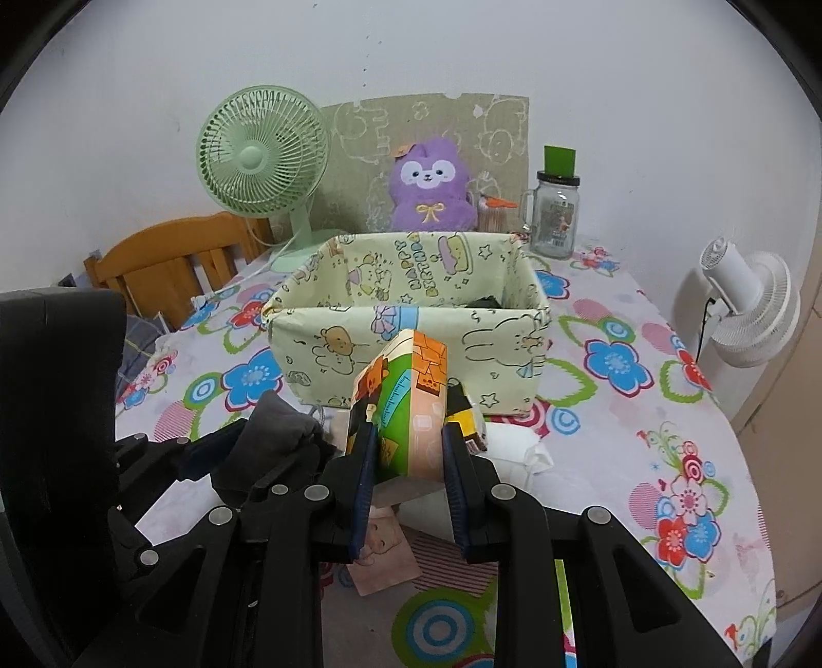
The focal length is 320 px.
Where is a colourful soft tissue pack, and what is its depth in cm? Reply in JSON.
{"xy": [400, 390], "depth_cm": 12.7}
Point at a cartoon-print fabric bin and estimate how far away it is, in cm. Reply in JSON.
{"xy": [363, 288], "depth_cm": 34.6}
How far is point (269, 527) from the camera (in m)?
0.068
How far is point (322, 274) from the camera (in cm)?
29.2
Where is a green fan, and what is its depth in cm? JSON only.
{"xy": [263, 145], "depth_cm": 33.5}
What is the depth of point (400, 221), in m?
0.490
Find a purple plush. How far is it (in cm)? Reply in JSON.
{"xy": [429, 179], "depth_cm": 46.3}
